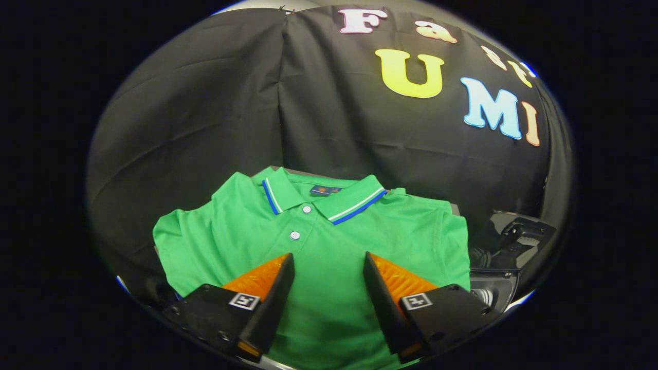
The real-world distance between the green shirt at <318, 241> and point <300, 291> is approximately 6.3 cm.
In this image, the depth of the green shirt at <318, 241> is roughly 16.6 cm.
Point <279, 213> sits 19.8 cm from the camera.
